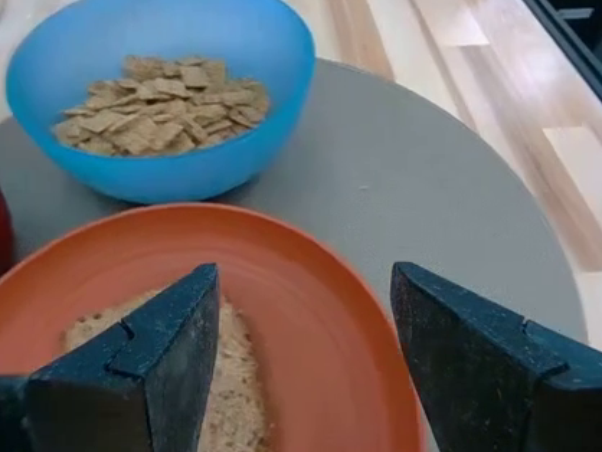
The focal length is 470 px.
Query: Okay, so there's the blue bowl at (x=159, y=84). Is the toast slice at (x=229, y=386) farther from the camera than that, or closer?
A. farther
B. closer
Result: B. closer
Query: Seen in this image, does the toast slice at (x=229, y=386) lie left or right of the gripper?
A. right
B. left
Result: B. left
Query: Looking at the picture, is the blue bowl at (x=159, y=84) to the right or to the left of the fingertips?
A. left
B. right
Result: A. left
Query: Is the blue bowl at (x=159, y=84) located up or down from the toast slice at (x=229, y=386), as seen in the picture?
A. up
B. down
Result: A. up
